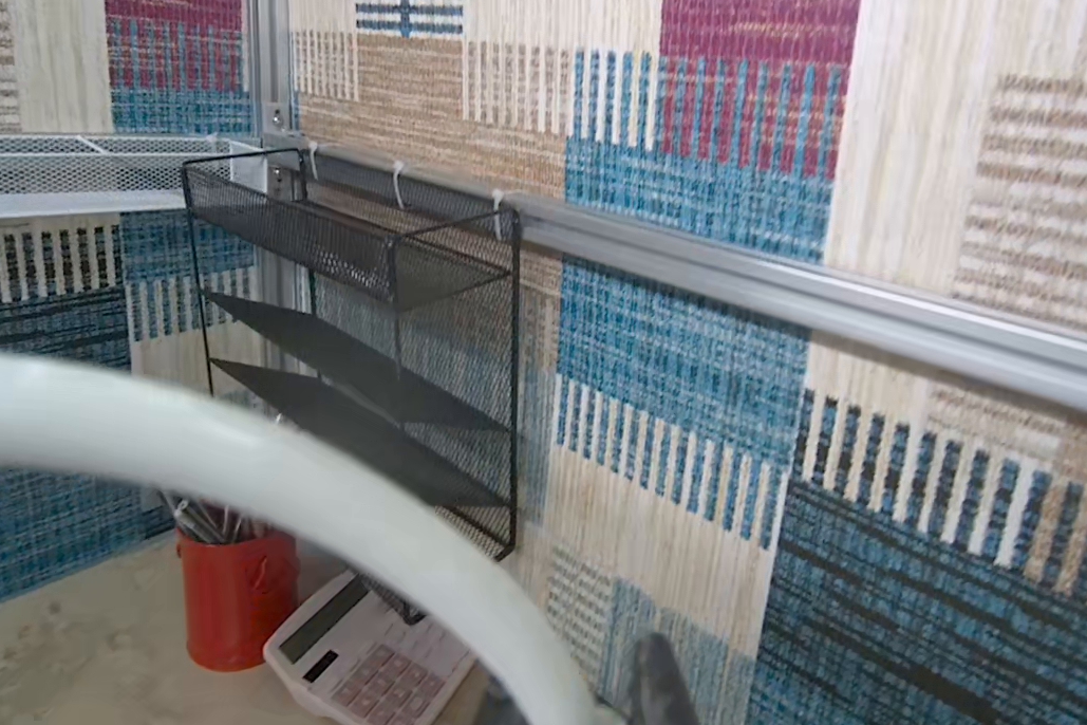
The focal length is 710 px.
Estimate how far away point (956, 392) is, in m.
0.414
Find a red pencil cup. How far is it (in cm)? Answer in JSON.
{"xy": [239, 577], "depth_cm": 59.0}
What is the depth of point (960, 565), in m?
0.428
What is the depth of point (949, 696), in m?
0.441
